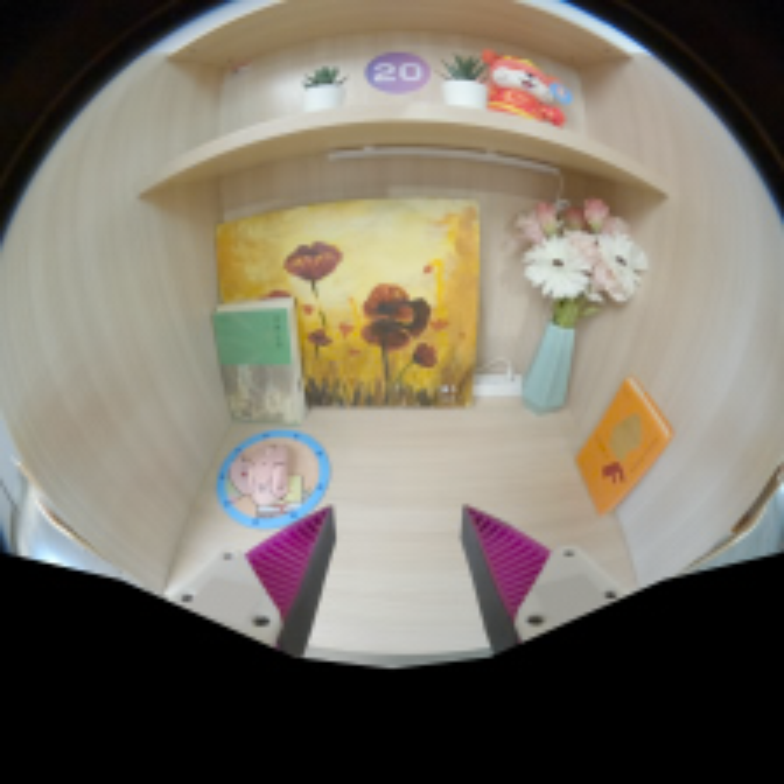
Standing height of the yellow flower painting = 38 centimeters
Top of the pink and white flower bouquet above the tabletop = 41 centimeters
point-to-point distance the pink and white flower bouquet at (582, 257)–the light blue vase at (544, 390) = 26 centimeters
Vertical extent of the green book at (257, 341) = 23 centimeters
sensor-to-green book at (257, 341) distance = 52 centimeters
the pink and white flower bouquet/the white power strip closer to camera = the pink and white flower bouquet
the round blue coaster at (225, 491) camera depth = 46 centimeters
